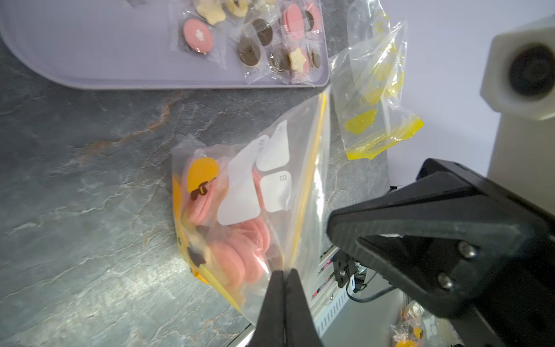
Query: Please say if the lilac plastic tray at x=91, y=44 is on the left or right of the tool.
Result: Left, as far as I can tell.
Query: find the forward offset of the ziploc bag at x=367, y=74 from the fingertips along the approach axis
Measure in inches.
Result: Roughly 13.1 inches.
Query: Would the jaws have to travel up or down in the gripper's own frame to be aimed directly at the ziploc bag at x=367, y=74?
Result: Move up.
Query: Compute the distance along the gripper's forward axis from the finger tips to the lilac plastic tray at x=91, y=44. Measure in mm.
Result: Looks like 121 millimetres.
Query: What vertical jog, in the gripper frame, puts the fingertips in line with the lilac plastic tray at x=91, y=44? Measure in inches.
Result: Move 4.0 inches up.
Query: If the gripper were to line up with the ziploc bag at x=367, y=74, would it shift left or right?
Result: Right, I think.
